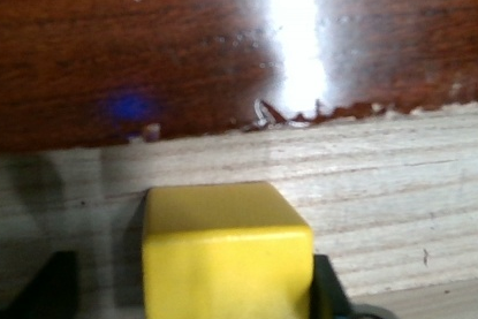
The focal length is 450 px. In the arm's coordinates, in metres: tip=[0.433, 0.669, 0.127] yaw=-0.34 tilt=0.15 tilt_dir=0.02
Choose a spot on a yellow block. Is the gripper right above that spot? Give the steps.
Yellow block: pixel (222, 285)
Spot straight below the gripper: (195, 269)
Gap right in the image ≈ 0.005 m
Gap up in the image ≈ 0.011 m (measured parallel to the ground, though from here the point appears below the landing spot)
Image right, in the arm's axes = (cos(yaw), sin(yaw)) = (cos(-0.34), sin(-0.34)) = (0.943, -0.333)
Image up, in the arm's axes = (-sin(yaw), cos(yaw)) = (0.333, 0.943)
Move = gap right · image right + gap up · image up = 0.005 · (0.943, -0.333) + 0.011 · (0.333, 0.943) = (0.008, 0.009) m
Goal = tip + move = (0.433, 0.669) + (0.008, 0.009) = (0.441, 0.678) m
Length of the move = √(0.008² + 0.009²) = 0.012 m
Lined up (within 0.02 m)? 0.012 < 0.02, so yes
